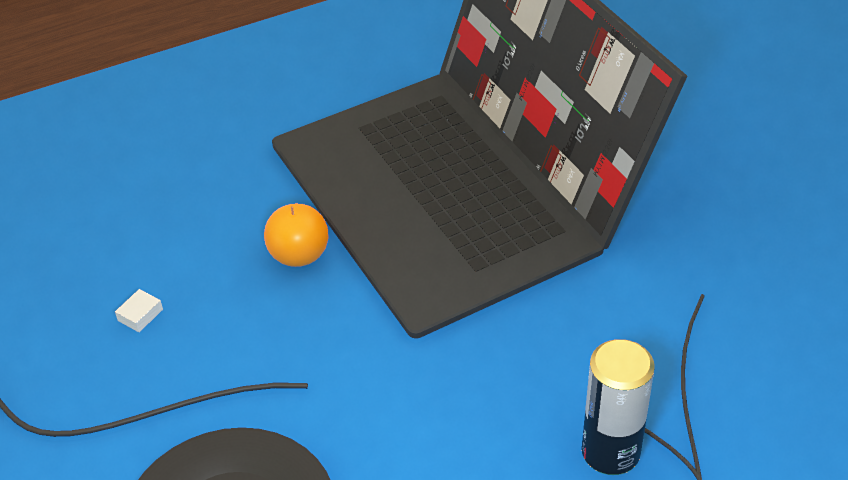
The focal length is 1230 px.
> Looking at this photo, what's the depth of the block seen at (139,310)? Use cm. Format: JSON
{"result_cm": 123}
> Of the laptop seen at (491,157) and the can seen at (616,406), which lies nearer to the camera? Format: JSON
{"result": "can"}
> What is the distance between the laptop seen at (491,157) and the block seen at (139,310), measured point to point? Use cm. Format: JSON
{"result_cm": 42}
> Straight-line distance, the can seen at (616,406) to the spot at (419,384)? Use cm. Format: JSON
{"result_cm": 23}
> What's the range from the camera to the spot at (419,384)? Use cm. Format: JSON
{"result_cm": 118}
